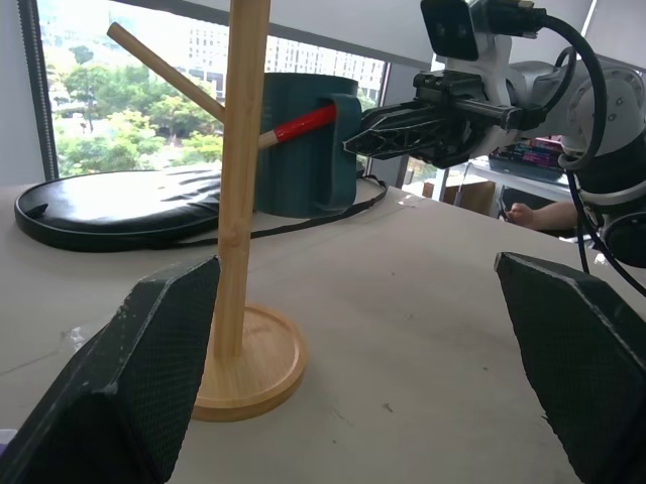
Prompt: I need to know if the spot at pixel (258, 376) is closer than 100 mm to the camera.
Response: Nope

Prompt: How long would a straight line from the spot at pixel (319, 193) to the spot at pixel (418, 87) be (millimetres)?
Response: 102 mm

Prompt: Identify whichever of the spot at pixel (319, 193) and the spot at pixel (306, 268) lies farther from the camera.
Response: The spot at pixel (306, 268)

Prompt: Where along the depth axis is the spot at pixel (418, 87), counting from the camera (millimetres)?
Response: 273 mm

Prompt: camera to the spot at pixel (365, 152) distance pls
I need it in millimetres.
Response: 250 mm

Prompt: What's the depth to the spot at pixel (560, 369) (millimetres)?
Response: 76 mm

